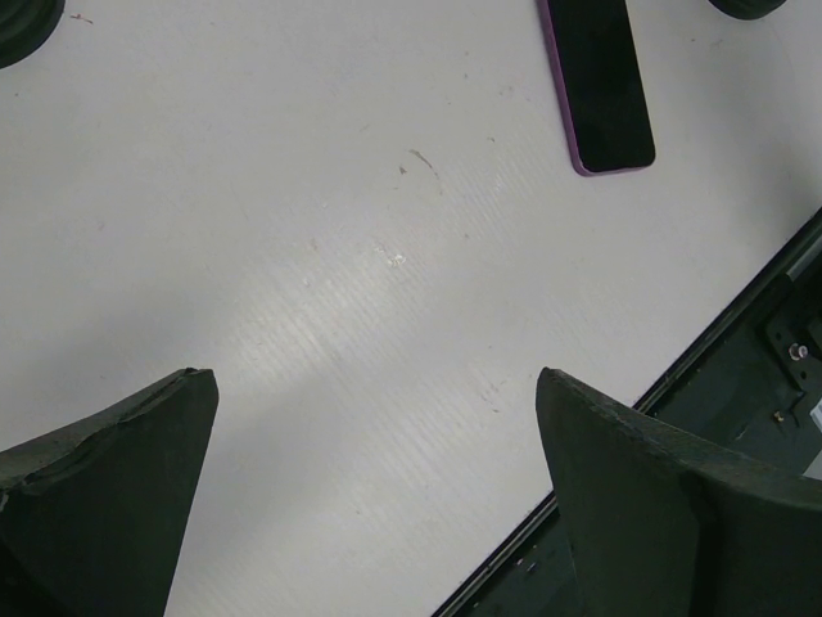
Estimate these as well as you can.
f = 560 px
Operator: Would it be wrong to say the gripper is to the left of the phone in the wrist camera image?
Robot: No.
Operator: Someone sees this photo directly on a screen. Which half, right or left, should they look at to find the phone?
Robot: Right.
